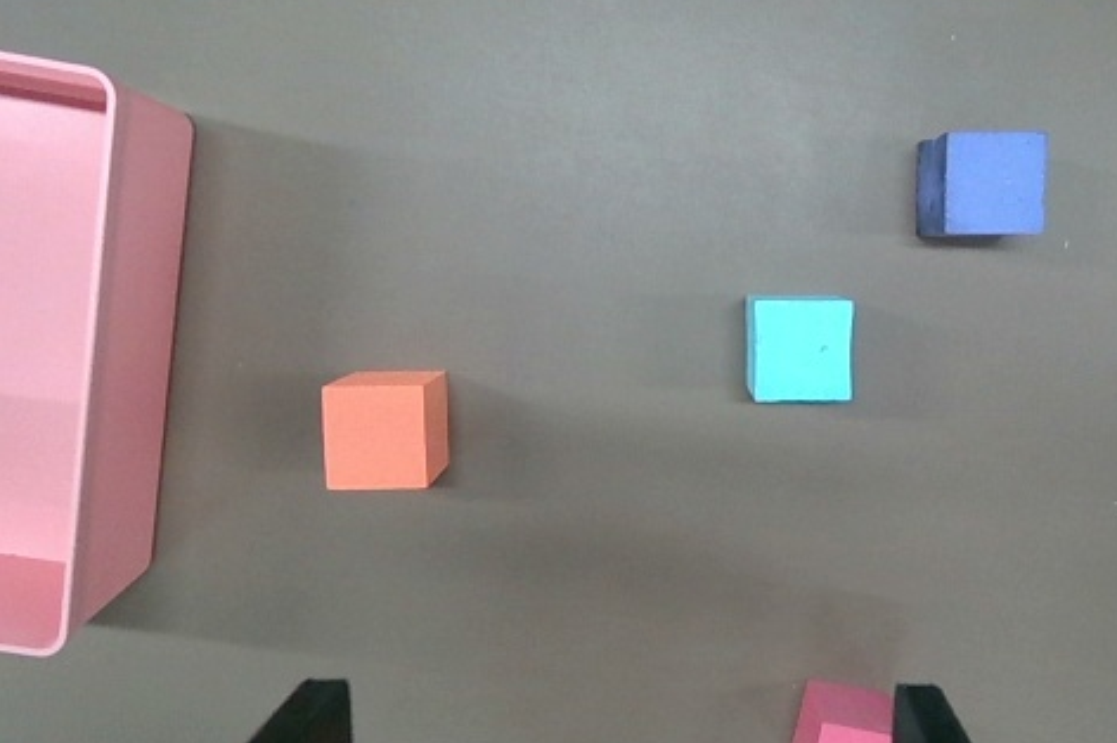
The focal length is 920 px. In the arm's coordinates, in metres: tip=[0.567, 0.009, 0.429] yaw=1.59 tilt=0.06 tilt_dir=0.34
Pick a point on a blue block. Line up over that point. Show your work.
Blue block: pixel (796, 334)
Going straight down, the gripper lands at: (655, 354)
Error right in the image ~ 0.084 m
Error up in the image ~ 0.018 m
Image right, in the arm's axes = (cos(yaw), sin(yaw)) = (cos(1.59), sin(1.59)) = (-0.019, 1.000)
Image up, in the arm's axes = (-sin(yaw), cos(yaw)) = (-1.000, -0.019)
Move = error right * image right + error up * image up = 0.084 * (-0.019, 1.000) + 0.018 * (-1.000, -0.019) = (-0.020, 0.084) m
Goal = tip + move = (0.567, 0.009) + (-0.020, 0.084) = (0.547, 0.093) m
Length of the move = sqrt((-0.020)**2 + 0.084**2) = 0.086 m
Lined up before moving (within 0.02 m)? 0.086 >= 0.02, so no
